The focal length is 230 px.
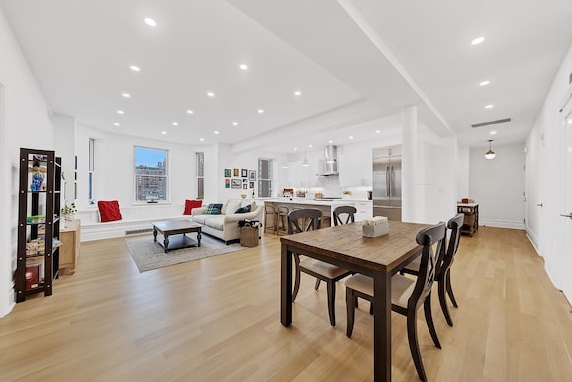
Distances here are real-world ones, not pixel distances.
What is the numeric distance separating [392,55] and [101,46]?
3.26 meters

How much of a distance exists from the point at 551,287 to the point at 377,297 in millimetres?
3097

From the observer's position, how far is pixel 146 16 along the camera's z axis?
7.05 feet

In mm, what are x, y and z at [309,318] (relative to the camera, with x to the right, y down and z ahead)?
(214, 1188, 2168)

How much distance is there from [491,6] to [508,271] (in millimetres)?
3408

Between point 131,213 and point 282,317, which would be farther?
point 131,213

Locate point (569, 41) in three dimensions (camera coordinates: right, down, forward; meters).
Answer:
(2.85, -1.51, 2.38)

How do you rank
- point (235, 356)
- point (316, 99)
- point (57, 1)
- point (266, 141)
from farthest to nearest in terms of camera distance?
1. point (266, 141)
2. point (316, 99)
3. point (57, 1)
4. point (235, 356)

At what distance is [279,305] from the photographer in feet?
7.88

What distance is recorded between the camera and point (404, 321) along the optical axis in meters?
2.11

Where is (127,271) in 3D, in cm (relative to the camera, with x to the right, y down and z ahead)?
(-233, 118, 338)

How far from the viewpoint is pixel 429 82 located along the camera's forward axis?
10.7 feet

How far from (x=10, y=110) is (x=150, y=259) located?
2.58 metres

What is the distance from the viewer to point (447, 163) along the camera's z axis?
586 centimetres

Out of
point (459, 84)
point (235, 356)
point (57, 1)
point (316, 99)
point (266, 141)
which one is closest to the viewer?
point (235, 356)

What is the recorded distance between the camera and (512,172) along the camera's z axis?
709 centimetres

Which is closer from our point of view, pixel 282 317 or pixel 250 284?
pixel 282 317

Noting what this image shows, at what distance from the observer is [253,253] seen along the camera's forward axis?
14.3 ft

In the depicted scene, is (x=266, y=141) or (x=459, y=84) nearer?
(x=459, y=84)

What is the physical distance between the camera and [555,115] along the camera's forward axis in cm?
308

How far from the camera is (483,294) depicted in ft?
8.71

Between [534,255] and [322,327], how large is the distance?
4.68 metres

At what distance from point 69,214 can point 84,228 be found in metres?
1.67
